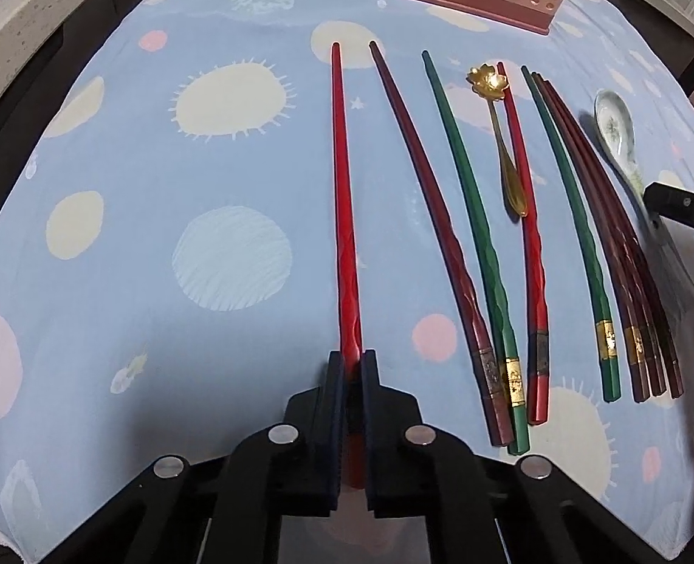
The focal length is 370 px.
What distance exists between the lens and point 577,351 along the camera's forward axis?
0.479ft

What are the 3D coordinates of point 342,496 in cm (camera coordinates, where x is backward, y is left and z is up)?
(-11.3, 0.2, -7.4)

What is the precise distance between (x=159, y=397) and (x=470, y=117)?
0.209 m

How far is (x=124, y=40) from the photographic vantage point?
0.607 ft

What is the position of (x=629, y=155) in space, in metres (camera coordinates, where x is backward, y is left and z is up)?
(-0.206, -0.210, 0.091)

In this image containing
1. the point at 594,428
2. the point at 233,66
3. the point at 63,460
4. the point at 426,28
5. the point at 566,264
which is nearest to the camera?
the point at 63,460

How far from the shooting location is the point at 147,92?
0.558ft

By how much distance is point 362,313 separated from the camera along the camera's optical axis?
0.141m

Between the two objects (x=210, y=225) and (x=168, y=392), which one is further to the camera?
(x=210, y=225)

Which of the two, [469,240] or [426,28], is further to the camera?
[426,28]

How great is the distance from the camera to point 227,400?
12.2 centimetres

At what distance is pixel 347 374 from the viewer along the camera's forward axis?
0.126m

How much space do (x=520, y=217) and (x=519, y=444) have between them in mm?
107

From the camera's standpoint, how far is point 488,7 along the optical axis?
9.99 inches

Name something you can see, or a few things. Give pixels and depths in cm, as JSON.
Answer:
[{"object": "red chopstick", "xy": [343, 186], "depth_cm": 16.1}, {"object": "gold flower spoon", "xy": [513, 190], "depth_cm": 17.1}]

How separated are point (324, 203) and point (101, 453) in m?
0.137

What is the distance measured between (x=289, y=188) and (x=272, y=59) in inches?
3.87

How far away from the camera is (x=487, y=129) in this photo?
0.191 metres
